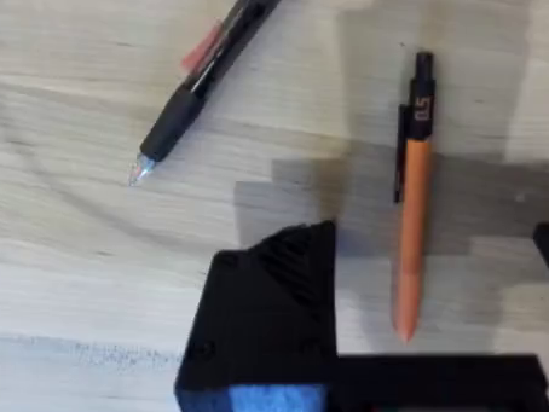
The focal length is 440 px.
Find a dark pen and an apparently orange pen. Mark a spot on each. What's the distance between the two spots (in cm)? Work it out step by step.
Dark pen: at (247, 9), depth: about 15.4 cm
Apparently orange pen: at (416, 112), depth: about 17.0 cm
Difference across the image: about 7.0 cm
Depth difference = 17.0 - 15.4 = 1.6 cm
Total distance = sqrt(difference across the image^2 + depth difference^2) = sqrt(7.0^2 + 1.6^2) = 7.2 cm
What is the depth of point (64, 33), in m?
0.164
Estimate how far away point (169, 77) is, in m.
0.173
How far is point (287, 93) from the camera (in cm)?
17.6
